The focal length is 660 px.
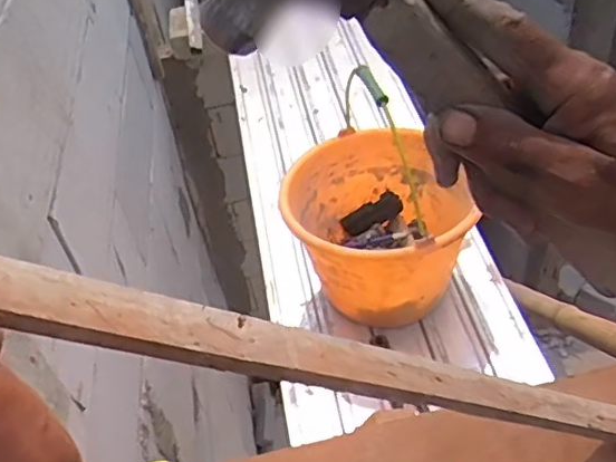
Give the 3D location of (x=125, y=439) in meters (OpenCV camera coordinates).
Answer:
(-0.281, 0.322, 1.024)

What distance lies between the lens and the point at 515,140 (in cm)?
29.7

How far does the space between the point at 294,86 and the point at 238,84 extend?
154 mm

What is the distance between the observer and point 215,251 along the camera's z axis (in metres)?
2.278

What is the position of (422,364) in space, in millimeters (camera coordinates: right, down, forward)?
(82, 95, 468)

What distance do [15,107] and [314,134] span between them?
0.725 metres

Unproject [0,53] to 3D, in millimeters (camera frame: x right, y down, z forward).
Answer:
(-364, -211, 808)

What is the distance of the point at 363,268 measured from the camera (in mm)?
900

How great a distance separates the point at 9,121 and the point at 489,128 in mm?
653

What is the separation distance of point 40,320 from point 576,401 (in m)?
0.454

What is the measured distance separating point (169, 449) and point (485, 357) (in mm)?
612

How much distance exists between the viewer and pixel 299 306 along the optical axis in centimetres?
106.1

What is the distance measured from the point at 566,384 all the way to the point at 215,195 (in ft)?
5.563

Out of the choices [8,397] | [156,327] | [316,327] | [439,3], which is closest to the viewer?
[8,397]

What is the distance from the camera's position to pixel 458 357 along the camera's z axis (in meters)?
0.952

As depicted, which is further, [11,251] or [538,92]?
[11,251]

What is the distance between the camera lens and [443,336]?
38.75 inches

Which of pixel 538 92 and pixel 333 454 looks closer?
pixel 538 92

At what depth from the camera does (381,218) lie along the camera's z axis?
109.6 centimetres

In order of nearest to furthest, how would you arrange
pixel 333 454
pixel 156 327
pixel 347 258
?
pixel 156 327
pixel 333 454
pixel 347 258

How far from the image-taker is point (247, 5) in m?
0.284

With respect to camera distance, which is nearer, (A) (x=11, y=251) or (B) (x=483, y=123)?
(B) (x=483, y=123)

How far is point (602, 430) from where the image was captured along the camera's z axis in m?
0.562
